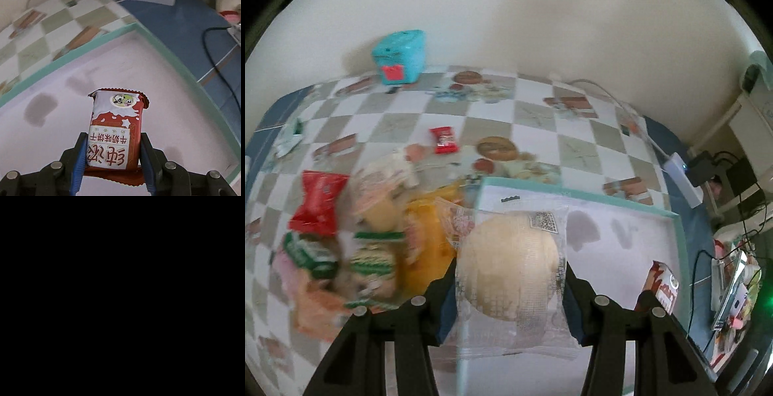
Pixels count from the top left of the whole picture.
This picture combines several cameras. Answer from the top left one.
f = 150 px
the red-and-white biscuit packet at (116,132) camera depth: 106 mm
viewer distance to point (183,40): 217 mm
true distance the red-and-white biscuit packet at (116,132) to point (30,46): 243 mm
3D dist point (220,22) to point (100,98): 298 mm
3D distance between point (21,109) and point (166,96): 197 mm
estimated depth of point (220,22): 236 mm
